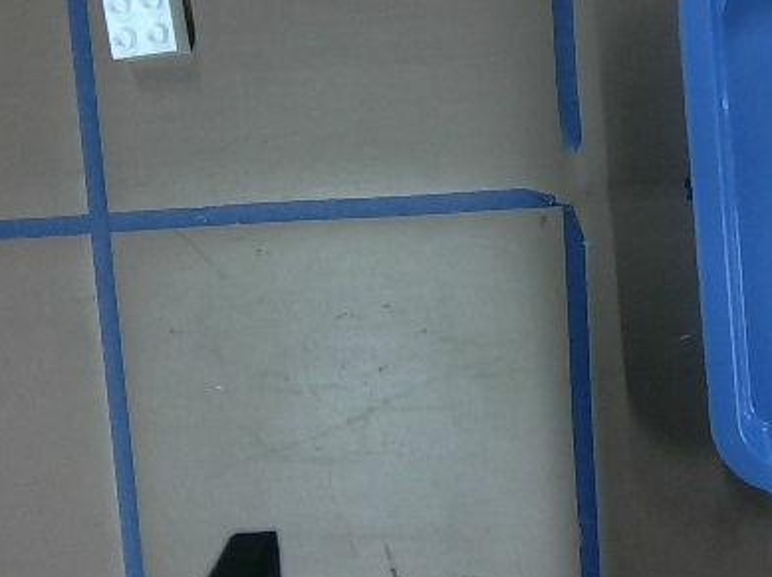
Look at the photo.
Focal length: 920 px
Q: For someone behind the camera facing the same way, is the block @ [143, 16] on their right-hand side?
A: no
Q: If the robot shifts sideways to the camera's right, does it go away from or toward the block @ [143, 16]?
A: away from
